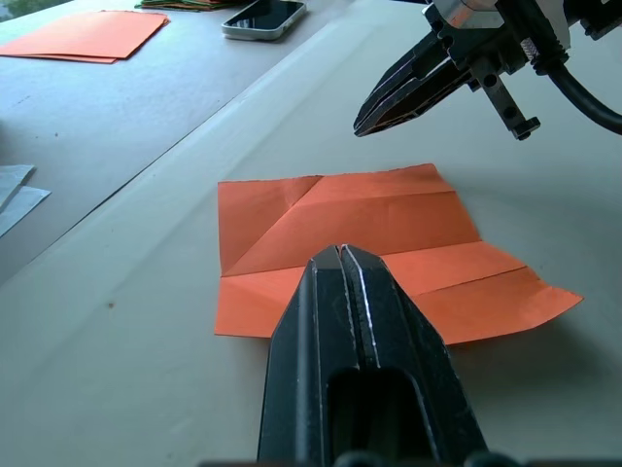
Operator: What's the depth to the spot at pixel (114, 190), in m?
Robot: 0.253 m
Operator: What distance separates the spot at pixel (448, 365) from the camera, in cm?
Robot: 6.1 cm
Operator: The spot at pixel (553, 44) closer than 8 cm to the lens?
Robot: nope
